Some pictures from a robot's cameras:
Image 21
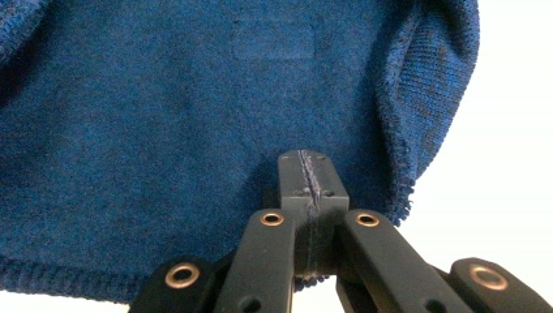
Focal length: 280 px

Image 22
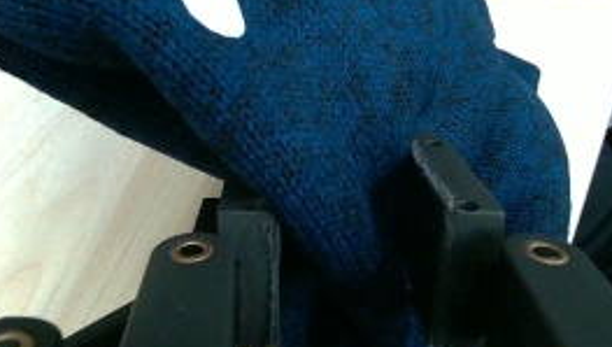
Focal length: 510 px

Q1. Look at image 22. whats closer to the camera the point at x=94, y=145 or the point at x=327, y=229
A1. the point at x=327, y=229

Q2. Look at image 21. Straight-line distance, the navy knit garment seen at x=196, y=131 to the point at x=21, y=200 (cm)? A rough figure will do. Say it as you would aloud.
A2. six centimetres

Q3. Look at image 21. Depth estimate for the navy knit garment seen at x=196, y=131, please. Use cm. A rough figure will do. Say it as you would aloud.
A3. eleven centimetres

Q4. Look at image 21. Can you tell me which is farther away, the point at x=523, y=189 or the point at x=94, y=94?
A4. the point at x=523, y=189

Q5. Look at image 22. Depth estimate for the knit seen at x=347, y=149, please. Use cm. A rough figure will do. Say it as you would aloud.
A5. nine centimetres

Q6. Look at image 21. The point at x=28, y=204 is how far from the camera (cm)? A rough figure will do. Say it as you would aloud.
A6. nine centimetres

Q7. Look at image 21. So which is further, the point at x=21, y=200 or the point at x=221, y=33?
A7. the point at x=221, y=33

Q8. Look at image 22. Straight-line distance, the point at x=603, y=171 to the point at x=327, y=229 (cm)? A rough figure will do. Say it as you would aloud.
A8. forty-two centimetres

